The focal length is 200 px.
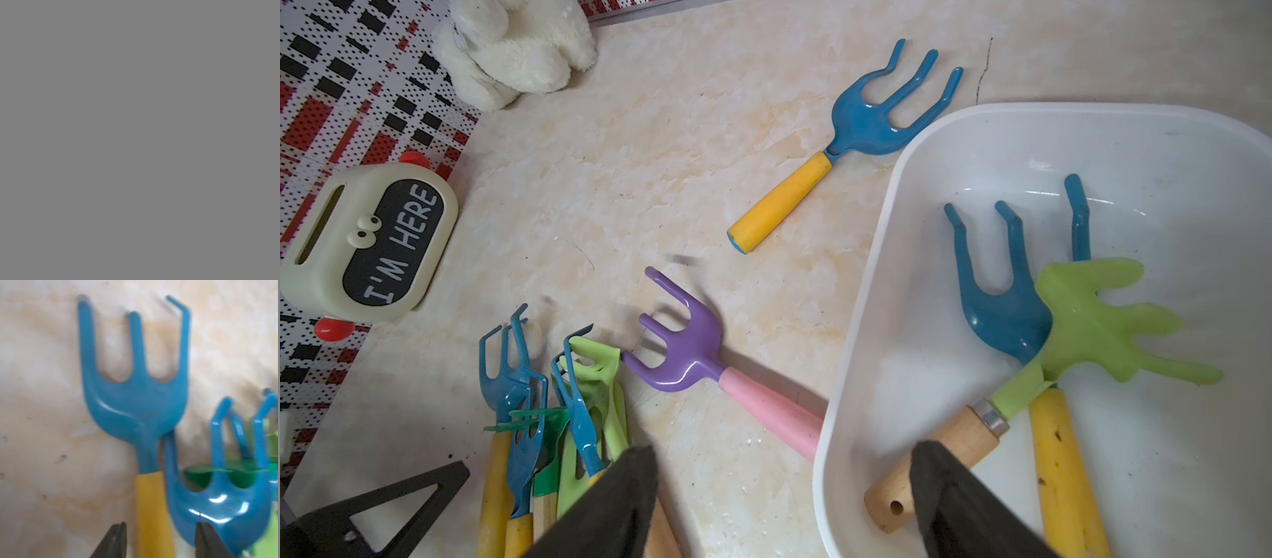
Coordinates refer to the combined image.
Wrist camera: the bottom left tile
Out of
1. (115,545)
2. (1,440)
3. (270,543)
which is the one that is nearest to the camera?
(115,545)

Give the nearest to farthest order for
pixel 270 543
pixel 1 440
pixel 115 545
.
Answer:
pixel 115 545 → pixel 1 440 → pixel 270 543

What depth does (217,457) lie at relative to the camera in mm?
129

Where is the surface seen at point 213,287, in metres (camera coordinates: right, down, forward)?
(0.072, -0.117, 0.185)

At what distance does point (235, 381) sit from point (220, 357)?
0.96 inches

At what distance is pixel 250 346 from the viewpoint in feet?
0.614

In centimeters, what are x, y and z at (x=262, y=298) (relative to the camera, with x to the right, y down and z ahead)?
(13.5, -12.2, 20.4)

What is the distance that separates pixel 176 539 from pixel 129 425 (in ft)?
0.270

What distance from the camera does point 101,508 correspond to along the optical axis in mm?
127

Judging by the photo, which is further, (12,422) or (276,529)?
(276,529)

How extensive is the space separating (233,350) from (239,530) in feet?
0.465

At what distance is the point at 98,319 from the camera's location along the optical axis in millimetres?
147

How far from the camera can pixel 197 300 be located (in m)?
0.176

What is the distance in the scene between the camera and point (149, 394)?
13.0cm

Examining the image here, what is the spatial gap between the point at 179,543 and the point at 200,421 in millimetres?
85

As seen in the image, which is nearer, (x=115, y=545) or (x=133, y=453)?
(x=115, y=545)

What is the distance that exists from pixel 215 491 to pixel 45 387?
123 mm

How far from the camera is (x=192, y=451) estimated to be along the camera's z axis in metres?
0.150

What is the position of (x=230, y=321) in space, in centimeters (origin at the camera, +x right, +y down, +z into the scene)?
(8.9, -8.8, 18.4)

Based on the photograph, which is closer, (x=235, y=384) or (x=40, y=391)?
(x=40, y=391)

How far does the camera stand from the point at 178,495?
12.4 cm

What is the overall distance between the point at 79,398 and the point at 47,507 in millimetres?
63

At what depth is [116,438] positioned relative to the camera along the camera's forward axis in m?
0.136
